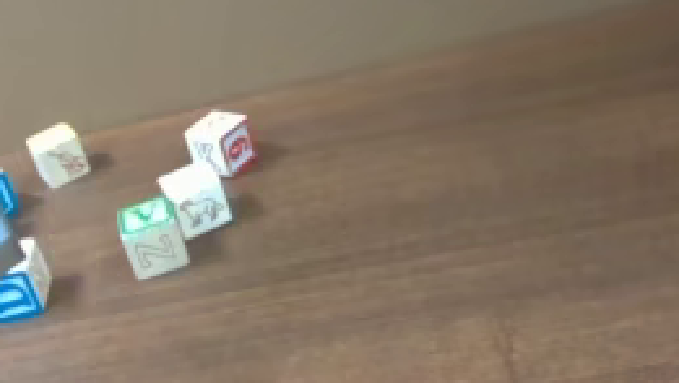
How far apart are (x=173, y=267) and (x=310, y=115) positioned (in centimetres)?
16.9

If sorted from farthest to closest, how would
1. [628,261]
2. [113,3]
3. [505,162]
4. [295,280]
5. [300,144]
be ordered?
[113,3], [300,144], [505,162], [295,280], [628,261]

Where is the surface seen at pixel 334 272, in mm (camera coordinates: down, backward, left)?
(39, -427, 4)

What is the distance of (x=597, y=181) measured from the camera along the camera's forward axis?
449 millimetres

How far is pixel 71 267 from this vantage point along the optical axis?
47.9 centimetres

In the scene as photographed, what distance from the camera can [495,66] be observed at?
587 millimetres

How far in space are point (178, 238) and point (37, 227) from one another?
0.13 metres

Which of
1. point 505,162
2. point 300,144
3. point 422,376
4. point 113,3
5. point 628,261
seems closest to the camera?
point 422,376

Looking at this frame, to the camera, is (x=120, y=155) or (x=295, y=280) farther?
(x=120, y=155)

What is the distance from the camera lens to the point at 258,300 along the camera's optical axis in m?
0.42

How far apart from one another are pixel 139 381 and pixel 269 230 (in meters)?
0.12

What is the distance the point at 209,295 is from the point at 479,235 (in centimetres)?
13.9

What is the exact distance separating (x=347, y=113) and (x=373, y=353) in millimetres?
232

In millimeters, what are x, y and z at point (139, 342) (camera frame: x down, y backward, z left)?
(73, -410, 98)

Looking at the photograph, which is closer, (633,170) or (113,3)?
(633,170)

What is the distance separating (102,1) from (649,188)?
380 mm

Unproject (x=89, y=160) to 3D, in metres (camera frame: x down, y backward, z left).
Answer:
(-0.022, -0.597, 0.181)

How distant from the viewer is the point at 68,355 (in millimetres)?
413

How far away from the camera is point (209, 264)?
45.3cm

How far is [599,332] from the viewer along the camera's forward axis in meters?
0.36

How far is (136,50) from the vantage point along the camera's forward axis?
60.8 centimetres

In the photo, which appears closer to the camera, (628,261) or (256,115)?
(628,261)

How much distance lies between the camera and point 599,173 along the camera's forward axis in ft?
1.49
